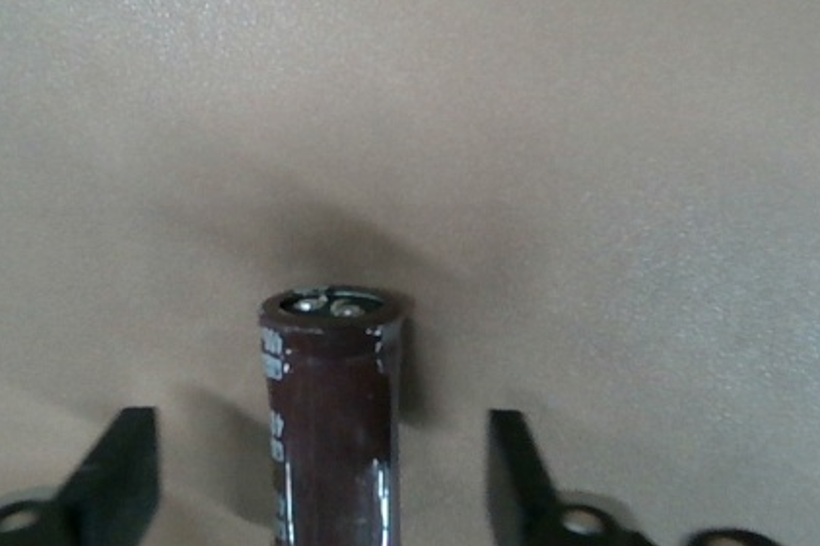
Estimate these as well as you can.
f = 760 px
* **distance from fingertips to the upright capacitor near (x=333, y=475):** 0.8 inches
